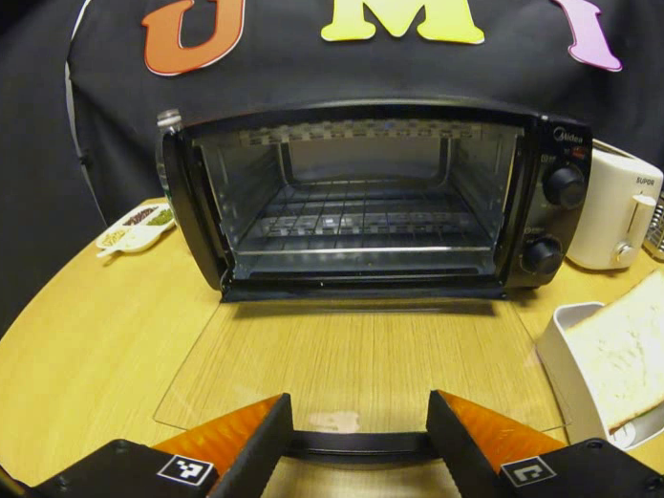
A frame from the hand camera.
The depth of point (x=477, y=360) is 19.7 cm.
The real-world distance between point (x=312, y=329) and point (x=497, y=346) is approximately 15.5 cm.
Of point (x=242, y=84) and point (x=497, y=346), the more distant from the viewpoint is point (x=242, y=84).
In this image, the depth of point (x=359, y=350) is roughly 22.6 cm.
